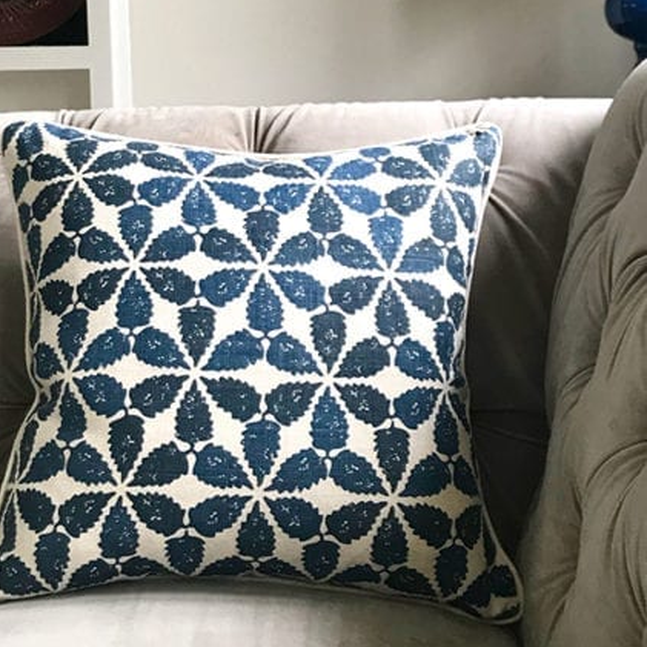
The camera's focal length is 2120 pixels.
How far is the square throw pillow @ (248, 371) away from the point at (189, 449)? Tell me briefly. They're about 9 cm apart.
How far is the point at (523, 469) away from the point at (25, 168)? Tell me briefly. They're about 57 cm apart.
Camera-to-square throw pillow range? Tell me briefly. It's roughly 199 cm from the lens.
